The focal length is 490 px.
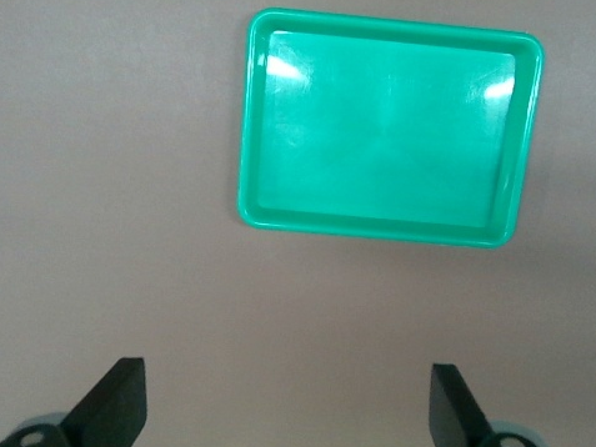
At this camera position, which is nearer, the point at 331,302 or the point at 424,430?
the point at 331,302

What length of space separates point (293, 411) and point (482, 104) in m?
0.47

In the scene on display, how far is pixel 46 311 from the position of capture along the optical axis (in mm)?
646

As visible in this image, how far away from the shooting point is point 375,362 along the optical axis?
0.65 m

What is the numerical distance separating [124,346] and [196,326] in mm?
102

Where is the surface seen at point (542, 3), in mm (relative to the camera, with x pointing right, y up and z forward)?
(285, 257, 540)

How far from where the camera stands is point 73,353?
660mm

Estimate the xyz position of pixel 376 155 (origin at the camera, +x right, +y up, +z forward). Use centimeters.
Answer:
(9.6, 8.3, 58.5)

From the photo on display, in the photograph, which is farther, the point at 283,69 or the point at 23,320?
the point at 23,320

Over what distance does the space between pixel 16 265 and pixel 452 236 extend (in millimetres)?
552

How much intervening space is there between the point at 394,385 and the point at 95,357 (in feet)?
1.32

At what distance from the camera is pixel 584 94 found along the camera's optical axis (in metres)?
0.56

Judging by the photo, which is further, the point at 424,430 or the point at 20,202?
the point at 424,430

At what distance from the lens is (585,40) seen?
0.55m

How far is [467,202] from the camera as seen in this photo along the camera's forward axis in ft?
1.96

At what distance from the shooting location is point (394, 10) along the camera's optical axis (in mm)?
546

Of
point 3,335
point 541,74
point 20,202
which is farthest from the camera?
point 3,335

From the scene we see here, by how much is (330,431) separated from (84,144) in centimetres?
49.8

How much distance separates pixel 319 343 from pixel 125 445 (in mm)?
524

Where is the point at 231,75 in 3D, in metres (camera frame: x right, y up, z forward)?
(-0.077, 0.175, 0.569)

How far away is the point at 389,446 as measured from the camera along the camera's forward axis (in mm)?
682

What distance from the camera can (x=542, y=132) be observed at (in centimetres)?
57.5

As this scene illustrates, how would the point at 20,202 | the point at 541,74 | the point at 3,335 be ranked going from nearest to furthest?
the point at 541,74 → the point at 20,202 → the point at 3,335
